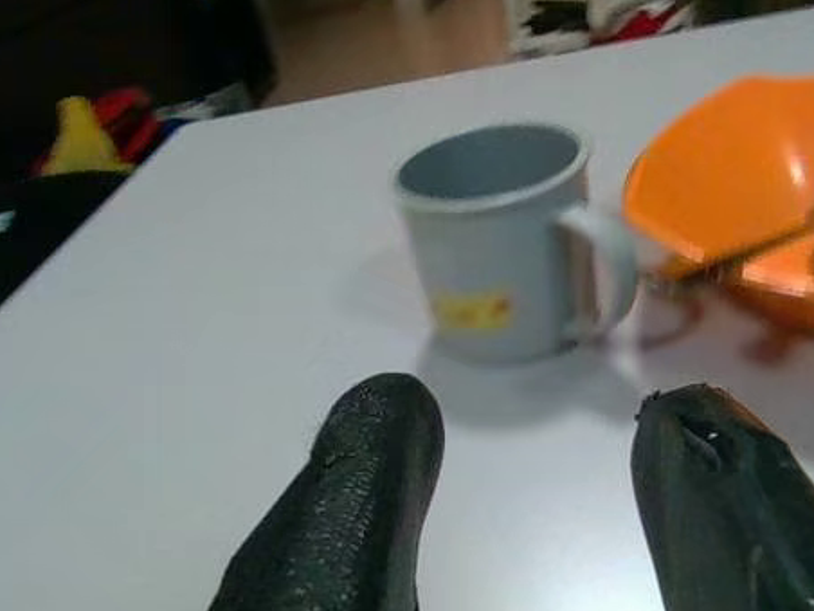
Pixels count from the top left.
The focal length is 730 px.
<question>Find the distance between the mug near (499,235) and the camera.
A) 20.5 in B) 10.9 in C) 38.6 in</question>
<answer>B</answer>
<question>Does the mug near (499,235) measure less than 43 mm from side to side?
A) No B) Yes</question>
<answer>A</answer>
